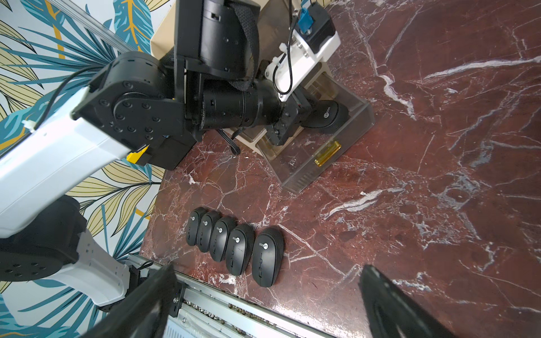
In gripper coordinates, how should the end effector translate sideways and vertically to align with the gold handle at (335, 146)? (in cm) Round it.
It's 12 cm right and 3 cm down.
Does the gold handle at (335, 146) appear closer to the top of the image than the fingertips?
Yes.
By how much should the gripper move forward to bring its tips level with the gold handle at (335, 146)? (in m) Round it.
Something like 0.25 m.
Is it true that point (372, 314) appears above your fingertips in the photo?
No.
